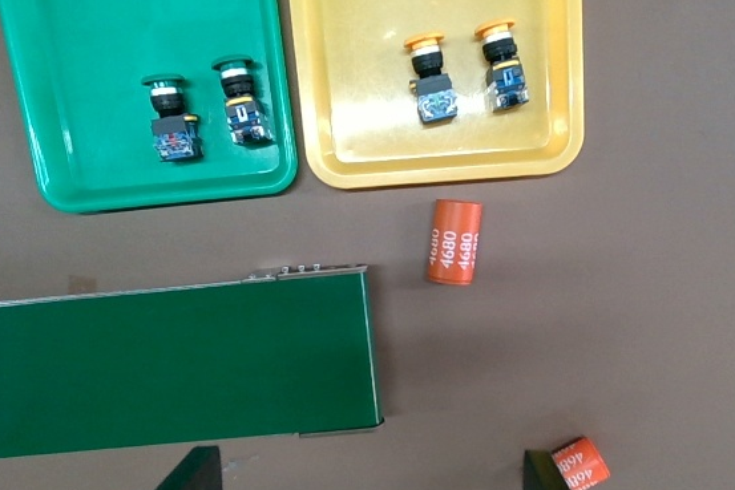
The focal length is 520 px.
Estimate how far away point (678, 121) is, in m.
0.513
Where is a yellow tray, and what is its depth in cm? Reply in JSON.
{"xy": [356, 4], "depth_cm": 49.0}
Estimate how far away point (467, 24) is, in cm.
49.5
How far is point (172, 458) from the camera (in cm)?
57.3
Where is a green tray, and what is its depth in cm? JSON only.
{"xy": [93, 21], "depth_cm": 49.1}
